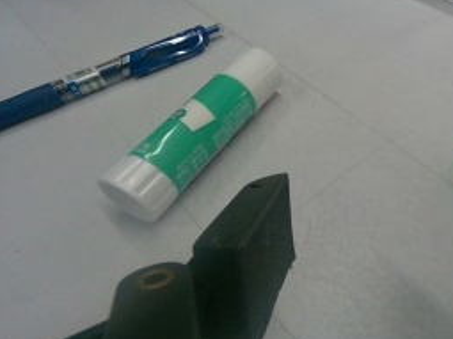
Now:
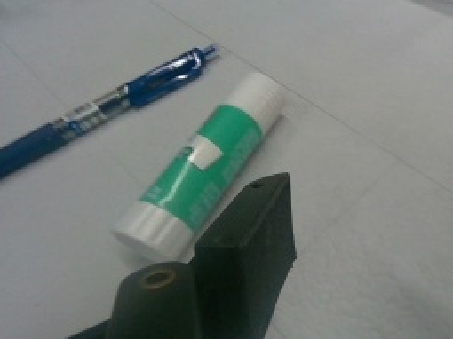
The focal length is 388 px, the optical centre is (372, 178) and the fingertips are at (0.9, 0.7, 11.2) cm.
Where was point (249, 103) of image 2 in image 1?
[246, 76]
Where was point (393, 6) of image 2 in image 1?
[397, 2]
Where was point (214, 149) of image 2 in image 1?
[206, 114]
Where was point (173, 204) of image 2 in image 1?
[159, 160]
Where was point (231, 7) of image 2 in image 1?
out of view
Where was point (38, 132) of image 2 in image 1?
[37, 90]
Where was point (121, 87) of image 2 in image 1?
[123, 56]
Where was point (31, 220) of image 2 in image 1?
[21, 172]
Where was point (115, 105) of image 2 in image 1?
[115, 72]
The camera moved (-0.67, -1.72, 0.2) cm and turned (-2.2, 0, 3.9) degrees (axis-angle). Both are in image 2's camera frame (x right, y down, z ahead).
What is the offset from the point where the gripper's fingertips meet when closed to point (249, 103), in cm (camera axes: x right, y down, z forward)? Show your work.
Same point in image 1: (246, 76)
Lens distortion: small
Without the rotation = (246, 76) rotated by (2.2, 0, -3.9) degrees = (237, 69)
Disparity in y = 69 - 103 = -34 px
Pixels from centre = 69 - 178 = -109 px
Depth = (focal length · move down - pixels from centre · move ahead) / disparity = (388 · (-1.72) - (-109) · 0.2) / (-34) = (-667.36 - (-21.8)) / (-34) = -645.56 / (-34) = 19.0 cm
Right of the camera = (x - centre x) · depth / focal length = (249 - 372) · 19.0 / 388 = -6.0 cm
Down from the camera = (y - centre y) · depth / focal length = (103 - 178) · 19.0 / 388 = -3.7 cm
From the fingertips = (right, down, depth) - fingertips = (-6.0, -3.7, 19.0) - (0.9, 0.7, 11.2) = (-6.9, -4.4, 7.8) cm
Between the fingers? no
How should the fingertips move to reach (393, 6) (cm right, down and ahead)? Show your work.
Same point in image 1: (397, 2)
Lens distortion: small
Without the rotation = (397, 2) rotated by (2.2, 0, -3.9) degrees = (385, -18)
Disparity in y = -18 - 6 = -24 px
Pixels from centre = -18 - 178 = -196 px
Depth = (focal length · move down - pixels from centre · move ahead) / disparity = (388 · (-1.72) - (-196) · 0.2) / (-24) = (-667.36 - (-39.2)) / (-24) = -628.16 / (-24) = 26.2 cm
Right of the camera = (x - centre x) · depth / focal length = (393 - 372) · 26.2 / 388 = 1.4 cm
Down from the camera = (y - centre y) · depth / focal length = (6 - 178) · 26.2 / 388 = -11.6 cm
From the fingertips = (right, down, depth) - fingertips = (1.4, -11.6, 26.2) - (0.9, 0.7, 11.2) = (0.5, -12.3, 15.0) cm
Between the fingers? no
